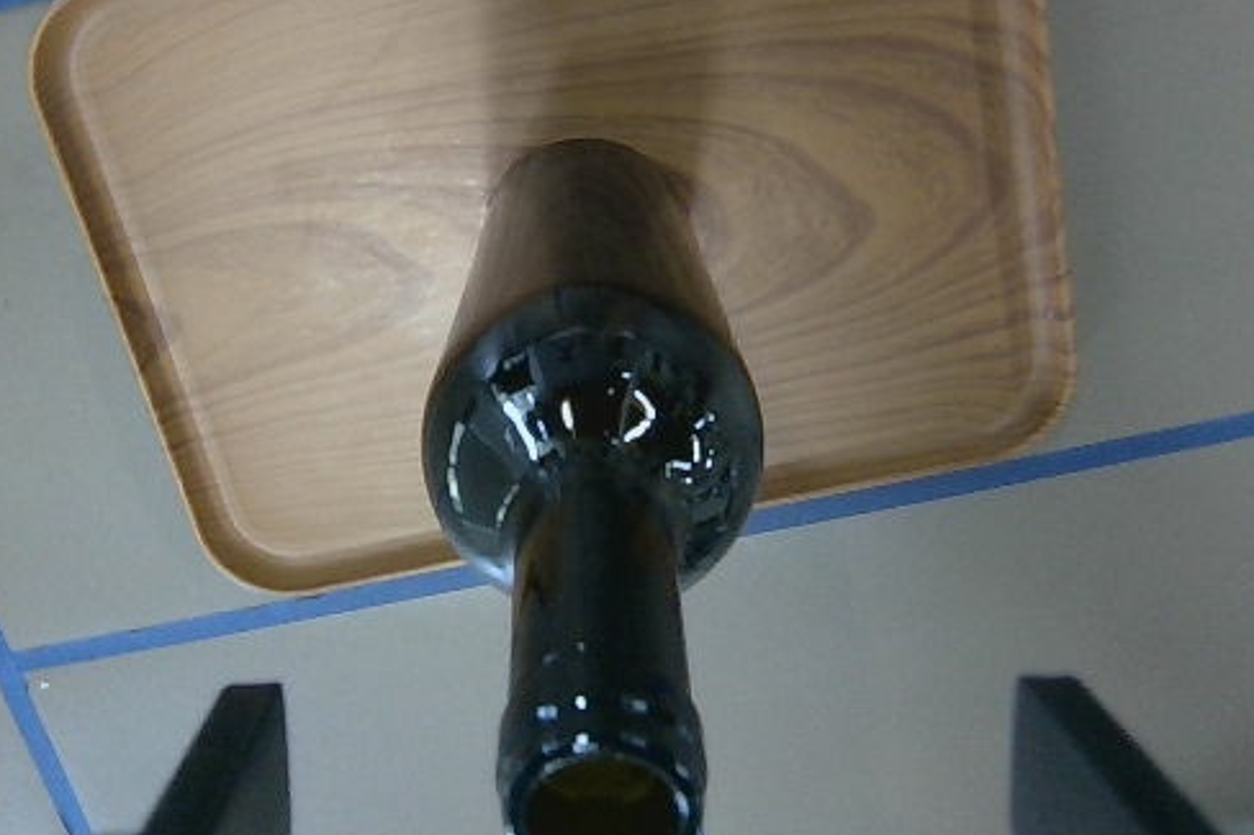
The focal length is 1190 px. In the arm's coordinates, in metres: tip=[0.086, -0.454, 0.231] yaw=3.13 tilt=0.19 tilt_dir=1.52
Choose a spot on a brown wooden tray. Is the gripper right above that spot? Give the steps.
Brown wooden tray: at (785, 1)
Spot straight below the gripper: (641, 709)
Offset right in the image ≈ 0.059 m
Offset up in the image ≈ 0.076 m
Image right, in the arm's axes = (cos(yaw), sin(yaw)) = (cos(3.13), sin(3.13)) = (-1.000, 0.012)
Image up, in the arm's axes = (-sin(yaw), cos(yaw)) = (-0.012, -1.000)
Move = offset right × image right + offset up × image up = 0.059 × (-1.000, 0.012) + 0.076 × (-0.012, -1.000) = (-0.060, -0.075) m
Target = tip + move = (0.086, -0.454) + (-0.060, -0.075) = (0.026, -0.529) m
Distance to move = √((-0.060)² + (-0.075)²) = 0.096 m
Lined up (within 0.02 m)? 0.096 ≥ 0.02, so no
